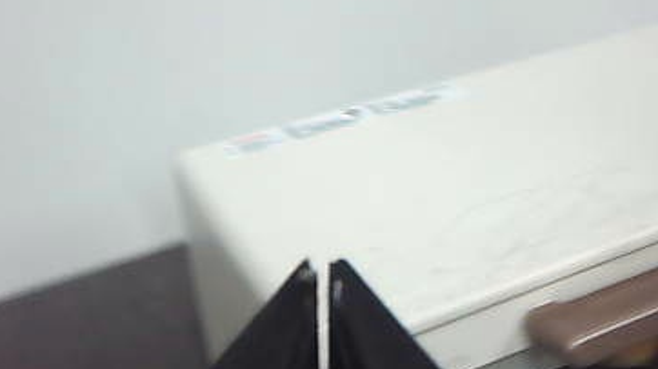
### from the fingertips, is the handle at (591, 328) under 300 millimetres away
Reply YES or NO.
YES

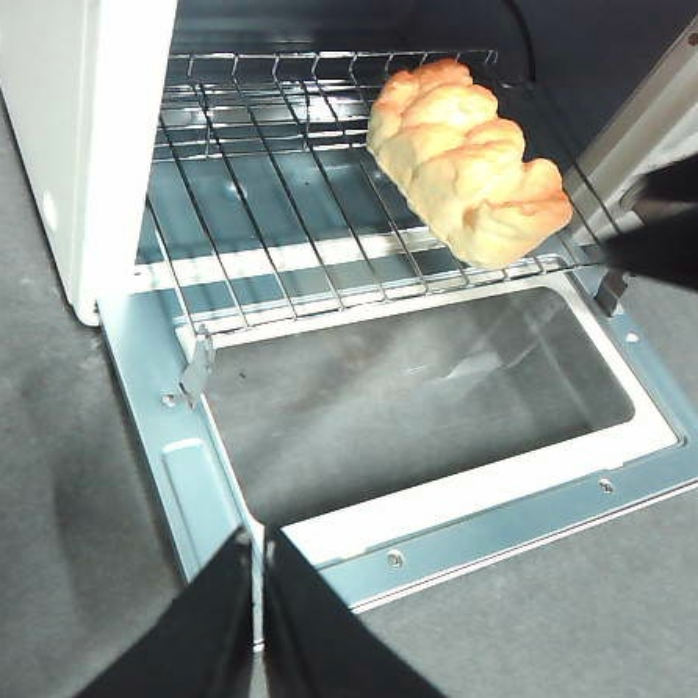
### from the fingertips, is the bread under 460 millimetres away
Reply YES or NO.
YES

